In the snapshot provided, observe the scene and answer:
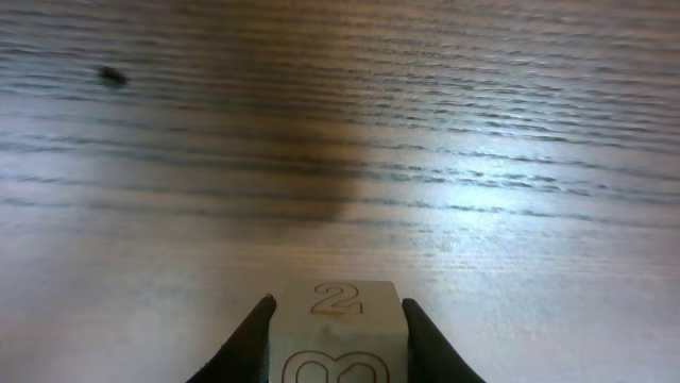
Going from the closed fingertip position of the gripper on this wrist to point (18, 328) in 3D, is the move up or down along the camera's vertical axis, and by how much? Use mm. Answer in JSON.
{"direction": "down", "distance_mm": 27}

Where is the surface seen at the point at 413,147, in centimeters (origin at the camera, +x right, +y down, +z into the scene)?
(2.2, -1.2, 9.9)

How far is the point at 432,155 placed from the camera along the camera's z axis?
0.101 metres

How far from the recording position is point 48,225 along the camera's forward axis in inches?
4.54

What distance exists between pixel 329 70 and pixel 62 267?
0.126 meters

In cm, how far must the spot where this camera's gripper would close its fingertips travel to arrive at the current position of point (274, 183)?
4.3

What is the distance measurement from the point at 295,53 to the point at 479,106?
5.0 cm

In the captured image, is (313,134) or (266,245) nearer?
(313,134)

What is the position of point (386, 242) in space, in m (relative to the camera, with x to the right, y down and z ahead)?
(0.018, 0.018, 0.123)

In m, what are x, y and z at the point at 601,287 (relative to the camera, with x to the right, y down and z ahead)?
(0.110, 0.040, 0.142)

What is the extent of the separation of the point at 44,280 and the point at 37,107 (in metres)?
0.080

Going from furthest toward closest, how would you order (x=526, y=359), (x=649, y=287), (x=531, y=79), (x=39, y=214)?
(x=526, y=359) → (x=649, y=287) → (x=39, y=214) → (x=531, y=79)

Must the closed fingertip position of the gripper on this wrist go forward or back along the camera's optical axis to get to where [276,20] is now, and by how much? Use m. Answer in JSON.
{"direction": "back", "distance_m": 0.017}

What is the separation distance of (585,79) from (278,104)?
7.9 cm

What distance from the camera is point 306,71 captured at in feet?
0.279

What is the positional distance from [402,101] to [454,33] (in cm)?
2.0

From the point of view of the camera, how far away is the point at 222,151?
0.324ft

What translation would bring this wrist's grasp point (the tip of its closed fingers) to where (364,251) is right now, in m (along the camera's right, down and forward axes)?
(0.010, -0.013, 0.031)

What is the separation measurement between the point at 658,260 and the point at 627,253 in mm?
14

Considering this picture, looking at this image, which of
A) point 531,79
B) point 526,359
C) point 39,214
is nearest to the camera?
point 531,79

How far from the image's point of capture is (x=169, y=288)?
0.452 feet

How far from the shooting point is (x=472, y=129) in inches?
3.76

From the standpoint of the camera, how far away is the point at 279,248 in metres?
0.124

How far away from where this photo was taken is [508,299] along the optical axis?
146 millimetres

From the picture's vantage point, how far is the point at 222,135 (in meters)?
0.095

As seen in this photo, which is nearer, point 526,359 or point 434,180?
point 434,180

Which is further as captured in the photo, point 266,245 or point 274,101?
point 266,245
